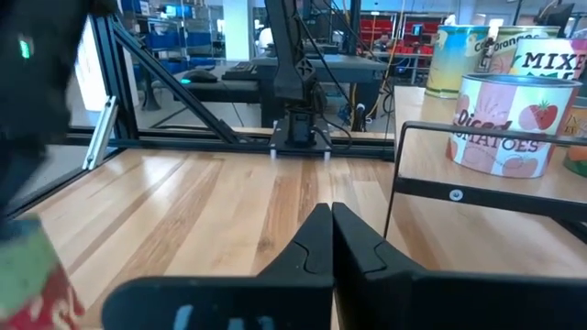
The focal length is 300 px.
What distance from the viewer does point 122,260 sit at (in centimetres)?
31.5

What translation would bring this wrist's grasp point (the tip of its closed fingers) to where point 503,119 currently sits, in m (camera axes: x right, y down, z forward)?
(0.116, -0.047, 0.068)

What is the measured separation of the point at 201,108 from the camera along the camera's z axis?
23.10 inches

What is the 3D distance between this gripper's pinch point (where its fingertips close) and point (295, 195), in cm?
34.9

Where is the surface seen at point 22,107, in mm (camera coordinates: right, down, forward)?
(-145, -31, 155)

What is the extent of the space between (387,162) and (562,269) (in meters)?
0.31

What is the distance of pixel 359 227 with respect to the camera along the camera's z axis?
0.08 meters

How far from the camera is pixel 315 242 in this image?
7.2 centimetres

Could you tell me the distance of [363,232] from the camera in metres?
0.08

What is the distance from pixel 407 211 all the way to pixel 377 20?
4.25 m

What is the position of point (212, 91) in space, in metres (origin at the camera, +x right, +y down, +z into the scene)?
(-0.284, -0.254, 0.997)

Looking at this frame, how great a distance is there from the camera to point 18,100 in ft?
0.51

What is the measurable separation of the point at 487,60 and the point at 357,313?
0.47 metres

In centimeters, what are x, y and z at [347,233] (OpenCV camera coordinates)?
(1.4, 1.8, 7.8)

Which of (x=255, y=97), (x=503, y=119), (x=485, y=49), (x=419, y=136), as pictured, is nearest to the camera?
(x=503, y=119)

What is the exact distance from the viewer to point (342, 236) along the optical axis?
3.07 inches

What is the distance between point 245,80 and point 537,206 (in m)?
0.99

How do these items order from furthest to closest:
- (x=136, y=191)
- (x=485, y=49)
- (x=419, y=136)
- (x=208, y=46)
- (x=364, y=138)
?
(x=208, y=46)
(x=364, y=138)
(x=136, y=191)
(x=485, y=49)
(x=419, y=136)

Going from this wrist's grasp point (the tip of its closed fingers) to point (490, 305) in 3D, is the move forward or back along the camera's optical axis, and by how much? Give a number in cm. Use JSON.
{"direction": "back", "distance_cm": 7.5}

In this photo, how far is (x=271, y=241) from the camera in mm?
355

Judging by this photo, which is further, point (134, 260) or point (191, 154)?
point (191, 154)

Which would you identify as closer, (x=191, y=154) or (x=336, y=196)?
(x=336, y=196)

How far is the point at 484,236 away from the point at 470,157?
23.2 centimetres

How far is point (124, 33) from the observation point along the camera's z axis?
0.53 m

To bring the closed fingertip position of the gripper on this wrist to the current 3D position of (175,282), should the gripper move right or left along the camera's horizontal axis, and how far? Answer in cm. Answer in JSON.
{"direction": "left", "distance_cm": 2.5}

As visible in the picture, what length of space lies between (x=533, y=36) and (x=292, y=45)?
0.33m

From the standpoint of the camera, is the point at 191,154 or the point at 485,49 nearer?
the point at 485,49
